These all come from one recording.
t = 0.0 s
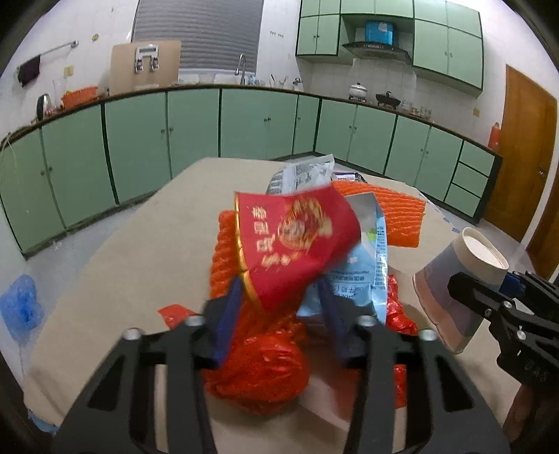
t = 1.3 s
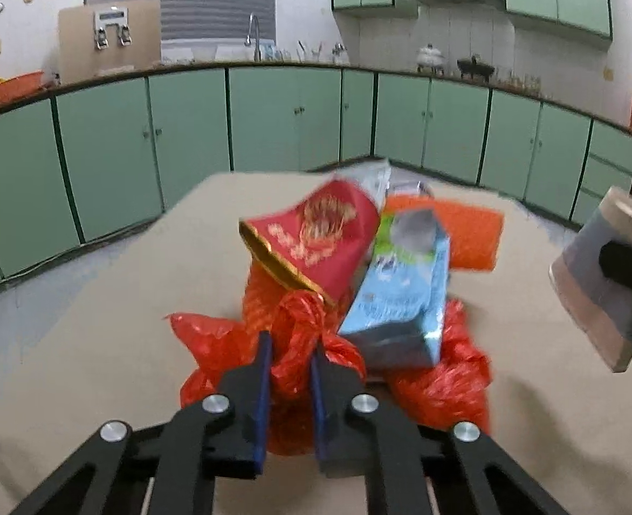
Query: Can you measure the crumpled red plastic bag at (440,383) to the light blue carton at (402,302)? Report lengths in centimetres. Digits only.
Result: 5.6
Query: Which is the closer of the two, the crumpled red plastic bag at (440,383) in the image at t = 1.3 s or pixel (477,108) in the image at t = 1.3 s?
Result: crumpled red plastic bag at (440,383) in the image at t = 1.3 s
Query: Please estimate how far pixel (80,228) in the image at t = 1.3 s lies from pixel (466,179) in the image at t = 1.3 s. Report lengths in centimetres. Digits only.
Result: 241.0
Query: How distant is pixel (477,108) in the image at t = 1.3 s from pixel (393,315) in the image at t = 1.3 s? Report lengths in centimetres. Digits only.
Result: 229.7
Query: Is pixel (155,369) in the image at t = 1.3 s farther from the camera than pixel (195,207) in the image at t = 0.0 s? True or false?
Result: false
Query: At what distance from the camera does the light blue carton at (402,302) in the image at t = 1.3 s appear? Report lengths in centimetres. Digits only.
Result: 19.6
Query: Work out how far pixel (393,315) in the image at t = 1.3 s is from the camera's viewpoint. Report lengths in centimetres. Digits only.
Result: 17.9
